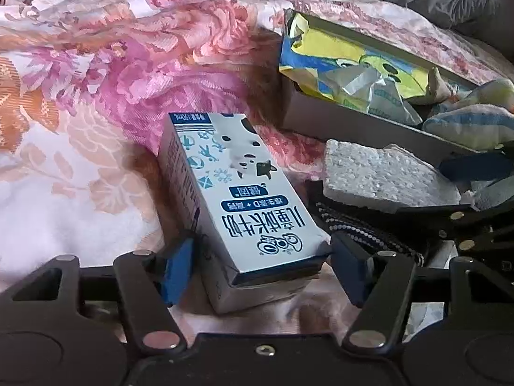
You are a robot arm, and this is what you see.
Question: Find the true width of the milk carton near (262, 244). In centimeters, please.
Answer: Probably around 6.1 centimeters.

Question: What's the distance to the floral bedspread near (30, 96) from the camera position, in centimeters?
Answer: I'd say 14.9 centimeters.

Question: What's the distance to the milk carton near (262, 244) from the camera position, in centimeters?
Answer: Roughly 15.4 centimeters.

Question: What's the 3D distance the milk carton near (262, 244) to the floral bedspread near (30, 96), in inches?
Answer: About 5.4 inches, straight-line.

